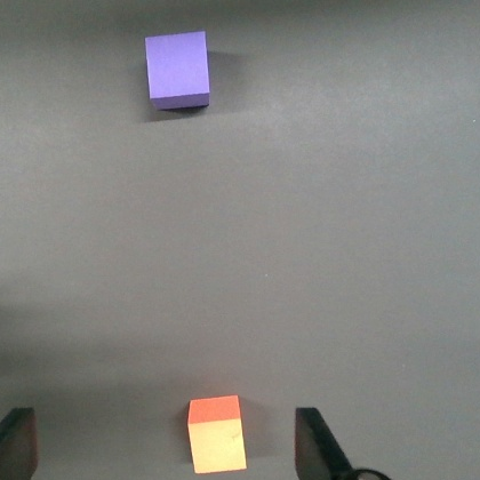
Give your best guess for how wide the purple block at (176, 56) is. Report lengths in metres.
0.06
